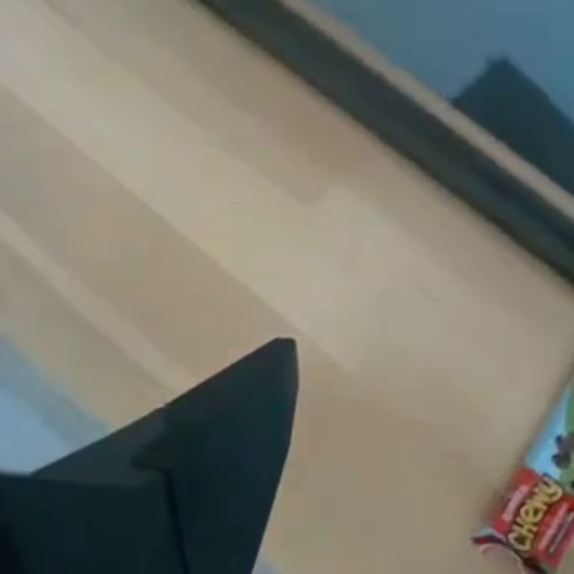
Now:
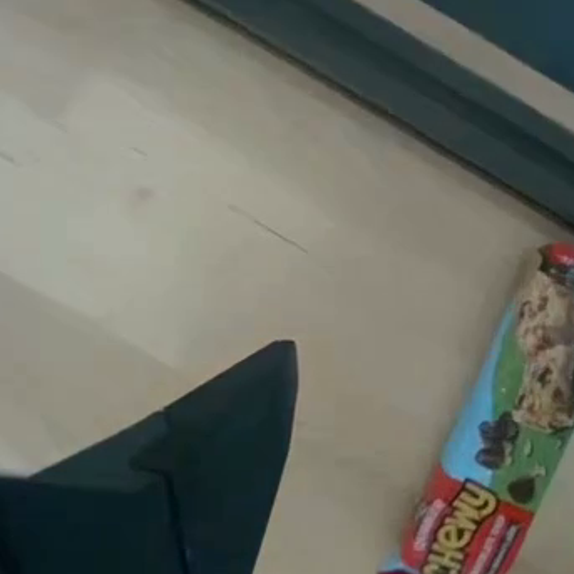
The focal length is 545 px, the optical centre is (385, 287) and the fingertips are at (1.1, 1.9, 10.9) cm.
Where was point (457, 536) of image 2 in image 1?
[533, 513]
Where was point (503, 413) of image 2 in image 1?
[571, 432]
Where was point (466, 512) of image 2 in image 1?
[541, 497]
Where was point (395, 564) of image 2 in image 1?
[486, 531]
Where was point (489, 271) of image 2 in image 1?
[566, 341]
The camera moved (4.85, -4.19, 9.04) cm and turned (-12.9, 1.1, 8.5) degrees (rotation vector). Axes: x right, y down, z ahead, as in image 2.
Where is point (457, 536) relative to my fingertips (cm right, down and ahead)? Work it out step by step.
Match in image 1: (533, 513)
Lens distortion: small
Corrected for the turn = (533, 513) rotated by (12.9, -1.1, -8.5) degrees = (534, 358)
Shift in y = 358 - 536 = -178 px
Pixels from centre = 358 - 287 = 71 px
Depth = (focal length · move down - pixels from centre · move ahead) / shift = (545 · (-4.19) - 71 · 9.04) / (-178) = (-2283.55 - 641.84) / (-178) = -2925.39 / (-178) = 16.4 cm
Right of the camera = (x - centre x) · depth / focal length = (457 - 385) · 16.4 / 545 = 2.2 cm
Down from the camera = (y - centre y) · depth / focal length = (536 - 287) · 16.4 / 545 = 7.5 cm
From the fingertips = (right, down, depth) - fingertips = (2.2, 7.5, 16.4) - (1.1, 1.9, 10.9) = (1.1, 5.6, 5.5) cm
Between the fingers? no
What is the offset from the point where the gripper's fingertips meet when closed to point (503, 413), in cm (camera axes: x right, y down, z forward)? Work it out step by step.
Match in image 1: (571, 432)
Lens distortion: small
Corrected for the turn = (571, 432) rotated by (12.9, -1.1, -8.5) degrees = (564, 279)
Shift in y = 279 - 413 = -134 px
Pixels from centre = 279 - 287 = -8 px
Depth = (focal length · move down - pixels from centre · move ahead) / shift = (545 · (-4.19) - (-8) · 9.04) / (-134) = (-2283.55 - (-72.32)) / (-134) = -2211.23 / (-134) = 16.5 cm
Right of the camera = (x - centre x) · depth / focal length = (503 - 385) · 16.5 / 545 = 3.6 cm
Down from the camera = (y - centre y) · depth / focal length = (413 - 287) · 16.5 / 545 = 3.8 cm
From the fingertips = (right, down, depth) - fingertips = (3.6, 3.8, 16.5) - (1.1, 1.9, 10.9) = (2.5, 1.9, 5.6) cm
Between the fingers? no
